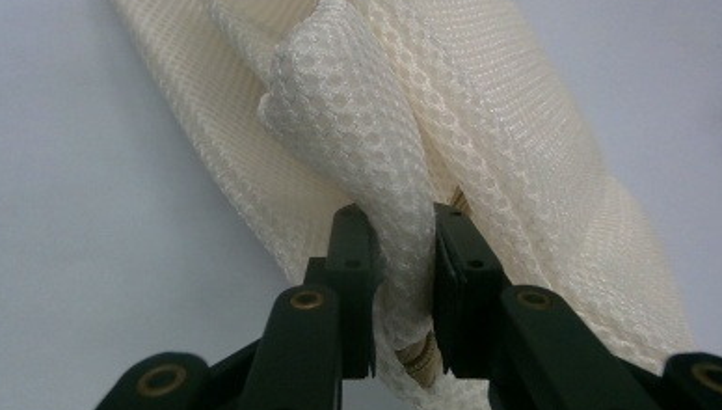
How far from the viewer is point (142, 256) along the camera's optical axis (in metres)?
0.17

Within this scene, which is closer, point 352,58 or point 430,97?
point 352,58

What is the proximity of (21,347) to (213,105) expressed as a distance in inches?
4.64

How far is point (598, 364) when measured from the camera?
5.6 centimetres

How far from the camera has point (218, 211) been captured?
0.610 feet

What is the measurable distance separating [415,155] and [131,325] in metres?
0.14

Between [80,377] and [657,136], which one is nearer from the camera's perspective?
[80,377]

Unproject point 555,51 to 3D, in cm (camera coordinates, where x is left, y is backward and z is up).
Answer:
(-14.4, -30.0, 11.4)

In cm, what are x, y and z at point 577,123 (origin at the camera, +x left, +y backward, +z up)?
(-14.7, -27.4, 5.5)

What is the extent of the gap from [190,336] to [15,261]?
72 millimetres

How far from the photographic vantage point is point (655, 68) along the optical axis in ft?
1.11

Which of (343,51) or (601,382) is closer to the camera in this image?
(601,382)

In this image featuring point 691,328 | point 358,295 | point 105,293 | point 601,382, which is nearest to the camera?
point 601,382

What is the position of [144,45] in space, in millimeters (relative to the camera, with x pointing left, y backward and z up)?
(98, -182, 72)

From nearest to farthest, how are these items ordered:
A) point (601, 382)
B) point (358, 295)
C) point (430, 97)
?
point (601, 382) → point (358, 295) → point (430, 97)

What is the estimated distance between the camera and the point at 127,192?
6.91 inches

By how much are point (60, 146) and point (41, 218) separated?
0.03 metres

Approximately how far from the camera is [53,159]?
17.0cm

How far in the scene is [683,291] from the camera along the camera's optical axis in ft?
0.89

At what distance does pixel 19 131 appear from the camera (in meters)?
0.17

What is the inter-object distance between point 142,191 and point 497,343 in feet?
0.53

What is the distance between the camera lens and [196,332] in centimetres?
16.8

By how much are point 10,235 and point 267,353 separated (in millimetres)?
159
